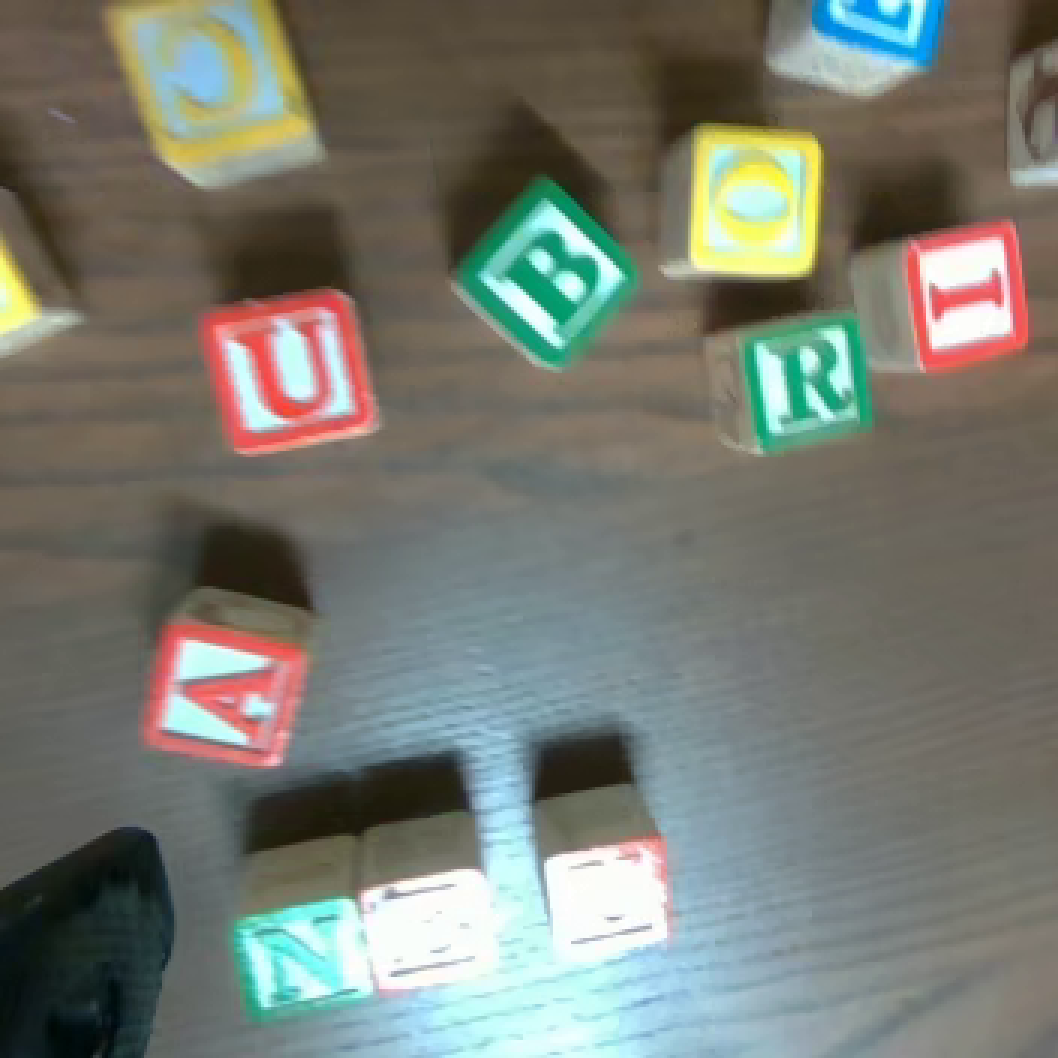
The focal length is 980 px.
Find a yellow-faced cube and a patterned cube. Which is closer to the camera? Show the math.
Yellow-faced cube: pixel (202, 46), depth ≈ 18.6 cm
Patterned cube: pixel (743, 169), depth ≈ 21.4 cm
Comparison: 18.6 < 21.4
Answer: yellow-faced cube
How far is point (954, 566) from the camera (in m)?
0.282
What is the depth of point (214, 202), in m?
0.221
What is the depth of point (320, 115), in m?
0.222
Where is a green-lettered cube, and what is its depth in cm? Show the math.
Location: (788, 362)
Opposite edges: (778, 320), (800, 447)
Size in the image = √((800 − 778)² + (447 − 320)²) = 129 px
True size ≈ 3.0 cm
Depth = focal length × true size / size in the image = 980 × 3.0 / 129 = 22.8 cm
